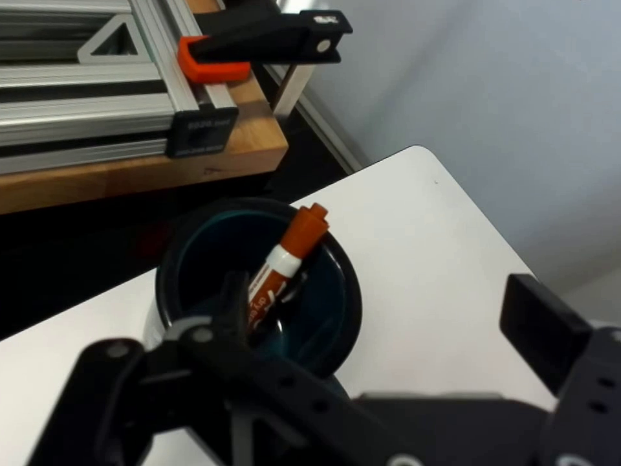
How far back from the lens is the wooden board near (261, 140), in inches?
12 inches
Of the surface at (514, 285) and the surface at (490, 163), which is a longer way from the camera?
the surface at (490, 163)
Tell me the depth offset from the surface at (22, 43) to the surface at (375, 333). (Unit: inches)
4 inches
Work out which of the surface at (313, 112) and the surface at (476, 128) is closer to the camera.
the surface at (476, 128)
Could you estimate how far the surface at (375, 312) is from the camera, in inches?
14 inches
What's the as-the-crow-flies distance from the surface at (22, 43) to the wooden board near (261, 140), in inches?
6 inches
